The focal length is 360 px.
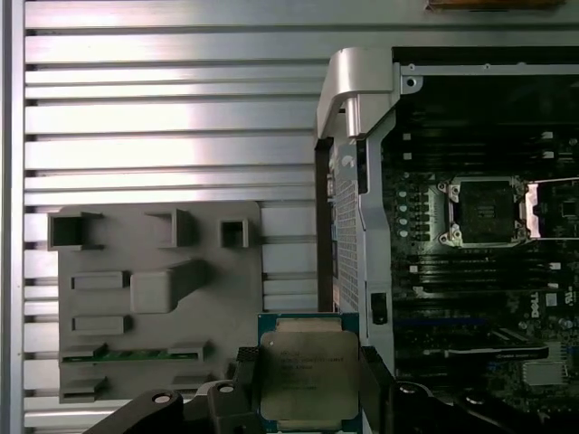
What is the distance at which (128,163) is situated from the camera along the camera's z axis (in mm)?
396

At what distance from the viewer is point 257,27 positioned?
40.5 centimetres

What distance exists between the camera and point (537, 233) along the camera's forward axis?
0.366m

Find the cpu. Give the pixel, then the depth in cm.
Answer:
(308, 365), 15.2 cm

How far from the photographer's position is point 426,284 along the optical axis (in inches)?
14.66

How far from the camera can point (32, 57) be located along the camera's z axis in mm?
398

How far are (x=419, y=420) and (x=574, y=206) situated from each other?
39.6cm

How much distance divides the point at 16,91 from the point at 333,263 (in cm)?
39.7

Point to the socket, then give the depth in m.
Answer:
[485, 209], 0.377 m

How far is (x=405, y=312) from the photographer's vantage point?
1.223 ft

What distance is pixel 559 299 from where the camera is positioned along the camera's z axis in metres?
0.377

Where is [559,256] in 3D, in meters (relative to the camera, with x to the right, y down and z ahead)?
(0.290, 0.038, 0.379)

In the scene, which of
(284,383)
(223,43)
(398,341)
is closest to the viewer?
(284,383)

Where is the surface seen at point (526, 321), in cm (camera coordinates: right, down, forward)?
(25.3, 10.7, 37.7)

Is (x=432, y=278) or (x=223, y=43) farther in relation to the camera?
(x=223, y=43)

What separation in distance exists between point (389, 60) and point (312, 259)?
0.224 metres

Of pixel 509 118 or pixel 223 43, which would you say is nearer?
pixel 509 118

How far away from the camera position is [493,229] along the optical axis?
37.6cm

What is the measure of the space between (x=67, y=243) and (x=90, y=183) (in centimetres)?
7.1
